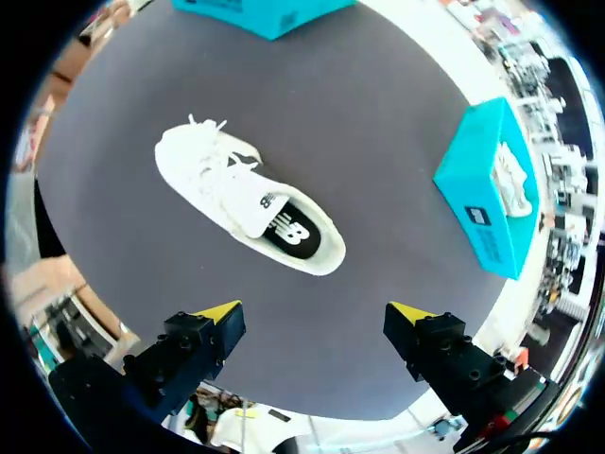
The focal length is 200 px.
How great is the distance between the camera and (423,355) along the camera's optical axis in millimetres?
63

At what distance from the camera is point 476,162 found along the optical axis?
0.804 feet

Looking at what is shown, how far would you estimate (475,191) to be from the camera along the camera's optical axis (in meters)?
0.262

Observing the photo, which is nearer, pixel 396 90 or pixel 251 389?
pixel 396 90

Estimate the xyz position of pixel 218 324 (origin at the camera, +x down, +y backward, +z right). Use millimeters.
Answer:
(44, -81, -47)

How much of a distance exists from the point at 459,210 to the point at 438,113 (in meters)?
0.222

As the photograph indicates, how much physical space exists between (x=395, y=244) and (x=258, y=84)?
364 millimetres

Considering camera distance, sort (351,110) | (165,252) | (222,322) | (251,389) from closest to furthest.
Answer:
(222,322) → (165,252) → (351,110) → (251,389)

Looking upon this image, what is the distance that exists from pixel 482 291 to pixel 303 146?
2.244 feet

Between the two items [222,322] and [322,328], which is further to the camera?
[322,328]

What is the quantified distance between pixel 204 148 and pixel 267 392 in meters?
0.488

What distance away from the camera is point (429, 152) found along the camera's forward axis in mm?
332

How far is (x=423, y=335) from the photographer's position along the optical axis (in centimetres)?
6.6

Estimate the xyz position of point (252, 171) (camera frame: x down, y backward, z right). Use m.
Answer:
(-0.062, -0.189, -0.064)

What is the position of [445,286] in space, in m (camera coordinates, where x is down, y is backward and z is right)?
(0.131, -0.401, 0.319)

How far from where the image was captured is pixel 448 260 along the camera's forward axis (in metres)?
0.388

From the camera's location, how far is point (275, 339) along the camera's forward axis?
1.051ft

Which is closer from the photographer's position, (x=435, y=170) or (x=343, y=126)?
(x=343, y=126)

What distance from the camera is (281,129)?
268 millimetres

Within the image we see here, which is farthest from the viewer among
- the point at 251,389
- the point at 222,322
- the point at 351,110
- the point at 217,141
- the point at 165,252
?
the point at 251,389

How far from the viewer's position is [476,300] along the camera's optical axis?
0.465 m

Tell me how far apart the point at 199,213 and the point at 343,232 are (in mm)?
226

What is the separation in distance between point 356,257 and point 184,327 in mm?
293
